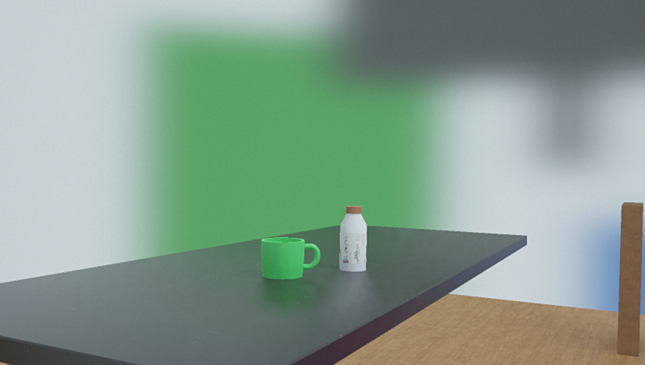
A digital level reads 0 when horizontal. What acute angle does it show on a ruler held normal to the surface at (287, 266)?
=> 4 degrees
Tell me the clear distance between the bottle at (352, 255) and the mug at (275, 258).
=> 7.4 centimeters
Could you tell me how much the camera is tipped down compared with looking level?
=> 1 degree
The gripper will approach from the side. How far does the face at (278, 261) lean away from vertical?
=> 3 degrees
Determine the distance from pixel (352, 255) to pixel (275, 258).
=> 16.5 centimeters
